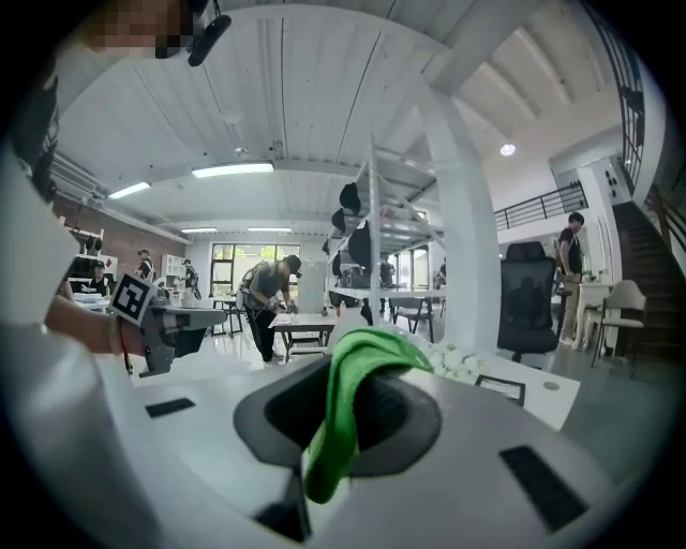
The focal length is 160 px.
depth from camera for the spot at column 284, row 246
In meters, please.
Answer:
4.427 meters
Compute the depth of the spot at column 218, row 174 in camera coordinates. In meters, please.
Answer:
1.596 meters
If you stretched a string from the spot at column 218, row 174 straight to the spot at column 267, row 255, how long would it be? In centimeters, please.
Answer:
283.1 centimeters
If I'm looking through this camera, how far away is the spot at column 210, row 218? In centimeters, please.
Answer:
319.7 centimeters
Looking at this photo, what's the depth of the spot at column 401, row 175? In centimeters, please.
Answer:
103.6 centimeters
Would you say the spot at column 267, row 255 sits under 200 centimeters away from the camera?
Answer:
no
